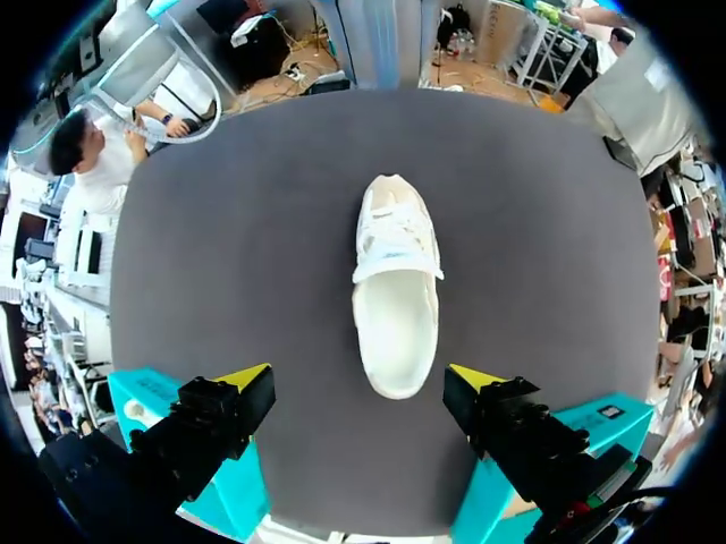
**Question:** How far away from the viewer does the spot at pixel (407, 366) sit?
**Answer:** The depth is 24.4 cm.

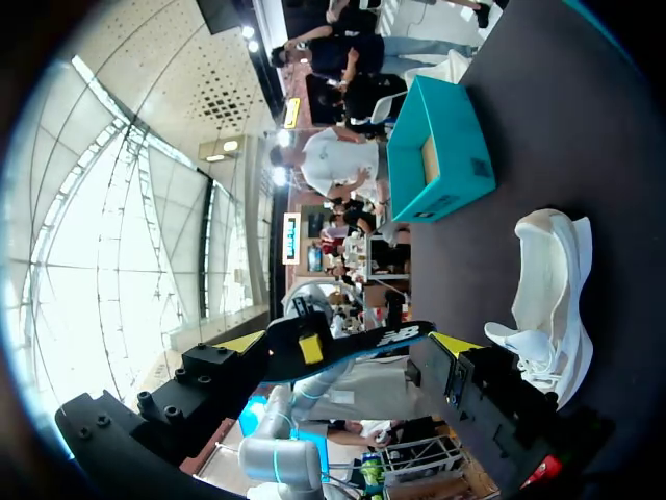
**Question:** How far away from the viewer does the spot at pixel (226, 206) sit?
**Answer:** The depth is 571.3 cm.

